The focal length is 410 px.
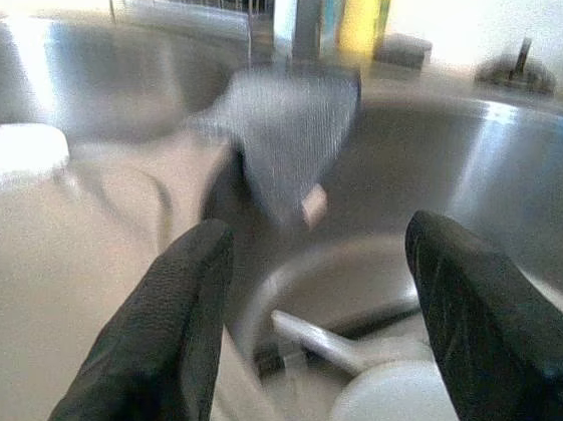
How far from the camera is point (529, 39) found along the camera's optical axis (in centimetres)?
42.7

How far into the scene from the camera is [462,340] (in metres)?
0.07

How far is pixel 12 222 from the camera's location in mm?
172

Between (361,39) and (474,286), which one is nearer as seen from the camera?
(474,286)

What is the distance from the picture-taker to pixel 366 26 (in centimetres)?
44.5

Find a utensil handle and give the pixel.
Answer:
(315,333)

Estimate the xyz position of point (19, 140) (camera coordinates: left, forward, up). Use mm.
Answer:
(327, 508, 87)

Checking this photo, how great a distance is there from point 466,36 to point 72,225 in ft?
1.46

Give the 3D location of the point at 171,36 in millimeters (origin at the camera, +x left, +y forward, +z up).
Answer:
(131, 478, 206)

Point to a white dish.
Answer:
[395,412]

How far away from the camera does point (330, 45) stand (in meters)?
0.43

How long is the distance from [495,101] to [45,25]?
0.51 m

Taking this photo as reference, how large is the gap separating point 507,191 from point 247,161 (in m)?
0.27

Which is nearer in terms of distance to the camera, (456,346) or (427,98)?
(456,346)

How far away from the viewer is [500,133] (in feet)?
1.25

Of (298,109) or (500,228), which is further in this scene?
(500,228)

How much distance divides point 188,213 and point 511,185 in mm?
332

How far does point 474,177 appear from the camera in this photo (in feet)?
1.31

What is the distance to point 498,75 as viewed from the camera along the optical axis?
1.349 feet
